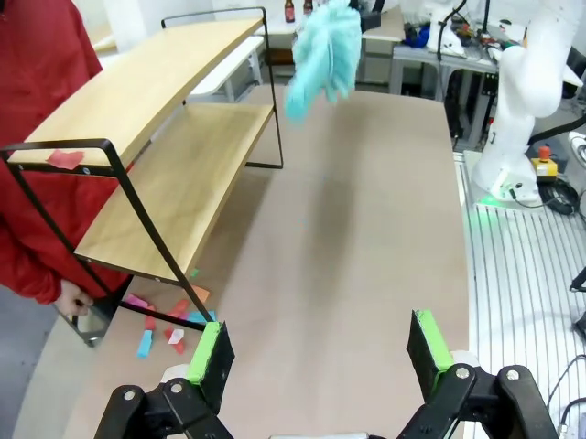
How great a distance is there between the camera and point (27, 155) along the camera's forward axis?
0.880 ft

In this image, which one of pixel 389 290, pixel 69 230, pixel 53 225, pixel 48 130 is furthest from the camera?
pixel 69 230

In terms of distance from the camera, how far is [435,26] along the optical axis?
1.605 metres

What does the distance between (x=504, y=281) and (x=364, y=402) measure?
47.9cm

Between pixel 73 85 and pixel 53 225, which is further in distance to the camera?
pixel 73 85

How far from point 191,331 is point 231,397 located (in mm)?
128

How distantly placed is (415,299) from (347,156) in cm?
37.7

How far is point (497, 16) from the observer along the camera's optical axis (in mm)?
2307

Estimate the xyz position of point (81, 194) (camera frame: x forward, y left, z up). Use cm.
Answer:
(58.7, 44.9, 6.5)

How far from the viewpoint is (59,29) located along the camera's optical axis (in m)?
0.435

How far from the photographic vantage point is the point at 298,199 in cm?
67.4

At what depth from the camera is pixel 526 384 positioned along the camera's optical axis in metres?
0.077

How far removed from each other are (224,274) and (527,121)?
0.786m

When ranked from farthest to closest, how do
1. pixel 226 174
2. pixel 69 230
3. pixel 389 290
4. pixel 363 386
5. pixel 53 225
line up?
pixel 69 230
pixel 389 290
pixel 226 174
pixel 363 386
pixel 53 225

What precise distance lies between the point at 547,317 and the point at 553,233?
277 mm

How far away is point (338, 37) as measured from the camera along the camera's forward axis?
296 mm

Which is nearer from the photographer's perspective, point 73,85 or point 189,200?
point 189,200

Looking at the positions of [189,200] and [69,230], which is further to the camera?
[69,230]

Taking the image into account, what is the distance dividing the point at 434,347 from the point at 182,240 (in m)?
0.366

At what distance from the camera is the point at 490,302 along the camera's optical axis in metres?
0.640

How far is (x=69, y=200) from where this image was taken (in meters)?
0.559

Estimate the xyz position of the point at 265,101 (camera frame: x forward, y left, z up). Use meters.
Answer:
(0.942, 0.096, 0.368)

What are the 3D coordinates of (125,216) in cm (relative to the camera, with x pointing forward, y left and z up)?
(45.1, 25.7, 1.4)
